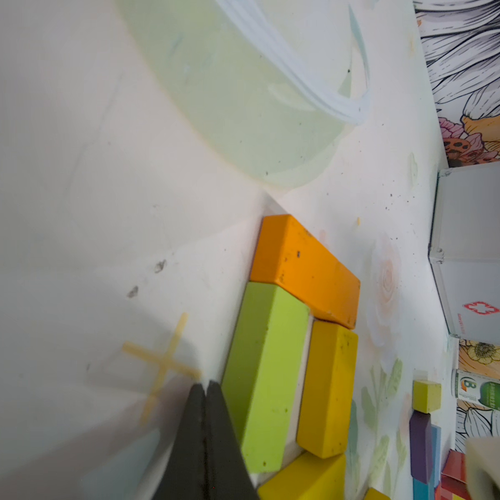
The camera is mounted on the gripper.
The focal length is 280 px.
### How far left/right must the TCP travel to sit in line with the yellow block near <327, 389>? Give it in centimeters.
Roughly 6.0 cm right for the yellow block near <327, 389>.

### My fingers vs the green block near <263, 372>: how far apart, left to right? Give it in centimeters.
Estimate: 2.0 cm right.

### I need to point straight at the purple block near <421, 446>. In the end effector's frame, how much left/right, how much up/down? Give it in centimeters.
To line the gripper up with the purple block near <421, 446> in its own frame, it should move 22.8 cm right and 22.9 cm down.

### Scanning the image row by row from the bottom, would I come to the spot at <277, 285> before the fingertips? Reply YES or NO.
NO.

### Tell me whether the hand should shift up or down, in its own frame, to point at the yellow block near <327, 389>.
For pointing at the yellow block near <327, 389>, the required vertical shift in the end effector's frame is down.

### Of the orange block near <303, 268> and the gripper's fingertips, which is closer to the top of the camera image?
The orange block near <303, 268> is closer to the top edge than the gripper's fingertips.

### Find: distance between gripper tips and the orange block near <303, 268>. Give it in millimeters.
Distance is 63 mm.

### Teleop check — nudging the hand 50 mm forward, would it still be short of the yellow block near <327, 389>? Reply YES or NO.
NO

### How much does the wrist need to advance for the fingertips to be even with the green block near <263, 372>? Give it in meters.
0.009 m forward.

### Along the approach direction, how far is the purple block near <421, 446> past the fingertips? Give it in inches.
The purple block near <421, 446>: 4.4 in.

